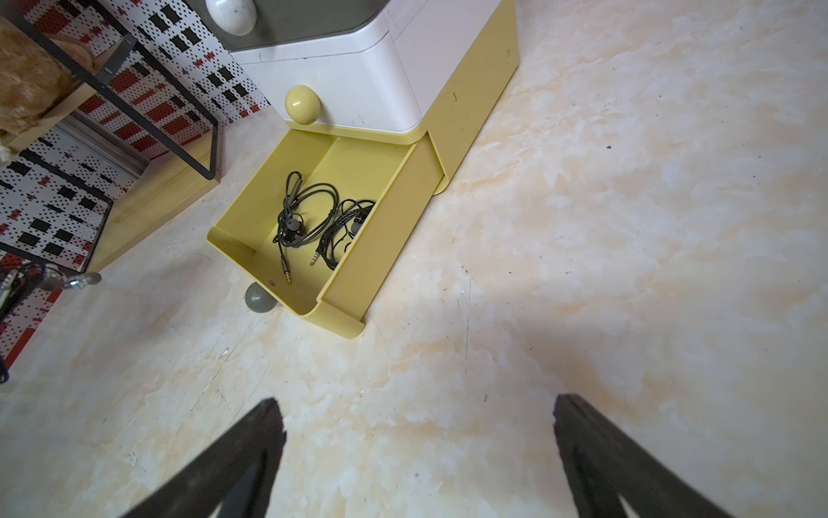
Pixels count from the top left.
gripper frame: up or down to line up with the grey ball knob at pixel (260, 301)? Down.
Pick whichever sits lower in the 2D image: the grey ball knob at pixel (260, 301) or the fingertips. The fingertips.
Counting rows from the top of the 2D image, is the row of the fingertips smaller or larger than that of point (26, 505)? Smaller.
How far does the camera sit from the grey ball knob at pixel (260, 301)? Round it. 27 centimetres.
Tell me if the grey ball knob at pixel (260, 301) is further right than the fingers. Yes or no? No.
